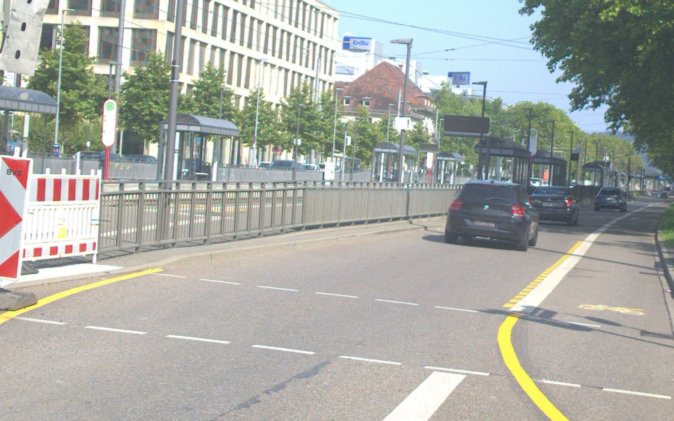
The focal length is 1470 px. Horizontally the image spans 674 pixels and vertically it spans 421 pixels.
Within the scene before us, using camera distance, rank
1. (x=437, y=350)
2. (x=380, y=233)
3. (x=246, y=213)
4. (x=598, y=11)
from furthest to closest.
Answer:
1. (x=598, y=11)
2. (x=380, y=233)
3. (x=246, y=213)
4. (x=437, y=350)

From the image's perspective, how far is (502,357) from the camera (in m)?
11.2

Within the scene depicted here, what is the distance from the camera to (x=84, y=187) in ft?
54.7

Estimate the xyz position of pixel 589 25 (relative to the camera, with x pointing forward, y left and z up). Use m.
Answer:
(43.68, -7.53, 5.47)

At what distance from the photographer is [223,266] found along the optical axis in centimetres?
1693

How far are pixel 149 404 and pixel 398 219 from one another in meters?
24.6

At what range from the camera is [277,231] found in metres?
23.0

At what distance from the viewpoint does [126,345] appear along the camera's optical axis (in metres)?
10.1

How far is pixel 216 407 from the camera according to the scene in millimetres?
8175

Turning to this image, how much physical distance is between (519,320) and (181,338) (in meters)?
4.43

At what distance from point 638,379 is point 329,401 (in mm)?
3000

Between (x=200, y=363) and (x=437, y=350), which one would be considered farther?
(x=437, y=350)

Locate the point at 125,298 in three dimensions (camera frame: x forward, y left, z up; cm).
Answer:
(1290, 185, -77)

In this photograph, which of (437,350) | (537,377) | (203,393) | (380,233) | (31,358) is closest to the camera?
(203,393)

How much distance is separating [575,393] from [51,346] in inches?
137

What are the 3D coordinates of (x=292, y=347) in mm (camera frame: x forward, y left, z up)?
(10537, 321, -975)

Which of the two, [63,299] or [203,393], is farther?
[63,299]

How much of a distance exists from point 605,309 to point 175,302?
5.50 m

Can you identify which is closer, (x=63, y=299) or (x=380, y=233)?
(x=63, y=299)

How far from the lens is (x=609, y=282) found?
68.2 ft

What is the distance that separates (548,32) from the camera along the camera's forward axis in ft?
171

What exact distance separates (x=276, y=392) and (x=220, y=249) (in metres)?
10.9

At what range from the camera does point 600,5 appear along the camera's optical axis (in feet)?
138
